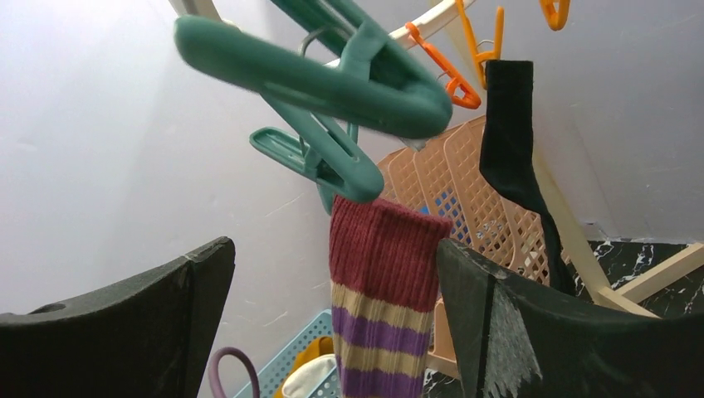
### Say the depth of the teal plastic clothespin at <333, 83>.
4 inches.

### Give the depth of the spot at pixel <527, 352> relative to the camera.
3 inches.

### Check whether the distance from the camera to the spot at pixel <414, 288> is below 13 inches. Answer yes or no.
Yes.

### Pick the farther one: the spot at pixel <540, 167> or the spot at pixel <117, 362>.
The spot at pixel <540, 167>.

### Depth estimate for the spot at pixel <11, 249>, please.
23 inches.

